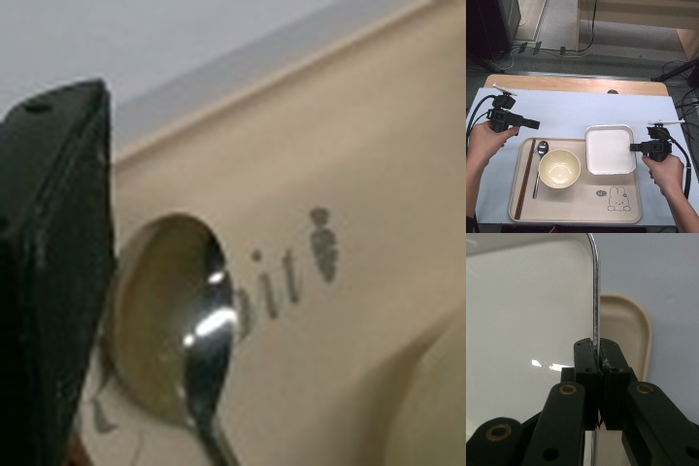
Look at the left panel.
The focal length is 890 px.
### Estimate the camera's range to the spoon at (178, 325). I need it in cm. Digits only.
20.1

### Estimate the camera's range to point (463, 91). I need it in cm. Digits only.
27.5

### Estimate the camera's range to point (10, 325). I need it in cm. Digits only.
7.5

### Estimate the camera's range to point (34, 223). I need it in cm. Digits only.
7.7

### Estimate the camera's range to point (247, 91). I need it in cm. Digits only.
22.3

